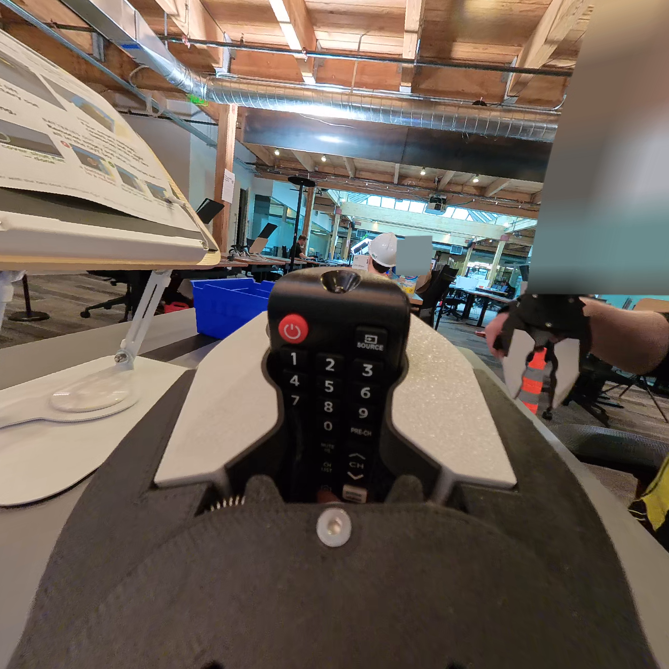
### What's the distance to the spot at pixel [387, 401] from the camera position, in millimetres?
78

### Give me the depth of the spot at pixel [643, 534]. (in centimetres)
25.4

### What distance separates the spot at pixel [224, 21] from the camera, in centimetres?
341.7

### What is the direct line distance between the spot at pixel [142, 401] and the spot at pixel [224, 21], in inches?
200.8

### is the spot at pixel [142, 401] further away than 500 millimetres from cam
nope

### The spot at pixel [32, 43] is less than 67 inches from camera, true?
nope

